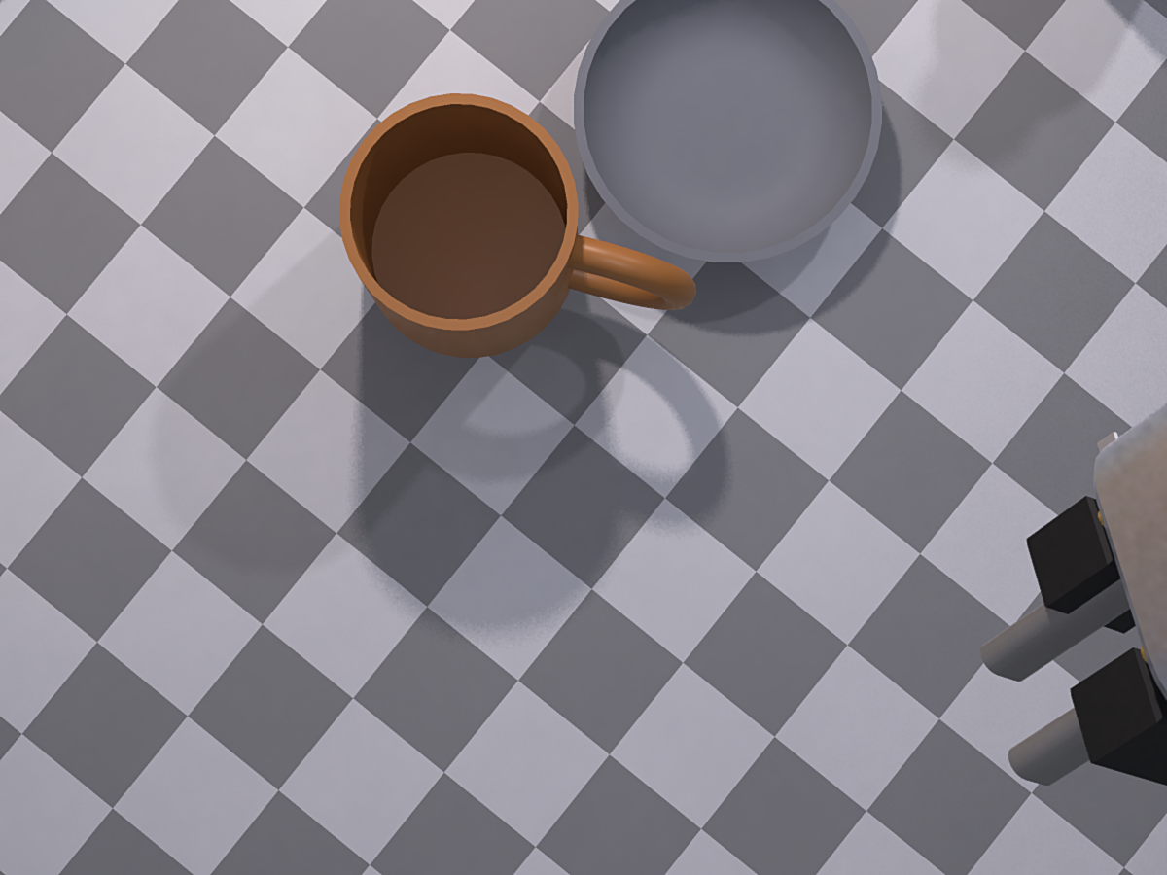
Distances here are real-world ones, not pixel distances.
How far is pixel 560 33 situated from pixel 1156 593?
1.055 ft

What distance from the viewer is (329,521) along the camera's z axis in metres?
0.723

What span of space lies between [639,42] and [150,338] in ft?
0.575

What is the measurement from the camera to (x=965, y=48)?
734mm

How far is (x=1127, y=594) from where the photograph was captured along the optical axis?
0.489 metres

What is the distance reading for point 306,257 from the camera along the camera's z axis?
28.67 inches

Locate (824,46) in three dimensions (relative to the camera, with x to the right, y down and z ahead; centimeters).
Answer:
(7.3, -11.9, 72.1)

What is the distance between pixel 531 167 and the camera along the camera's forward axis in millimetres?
714

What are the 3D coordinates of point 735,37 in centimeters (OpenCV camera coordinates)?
(4.7, -12.3, 72.9)

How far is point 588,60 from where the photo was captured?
71.1 centimetres

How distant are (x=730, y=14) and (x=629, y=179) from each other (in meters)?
0.060

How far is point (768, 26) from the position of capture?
726mm

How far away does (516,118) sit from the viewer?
655 millimetres

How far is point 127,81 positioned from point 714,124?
182 millimetres
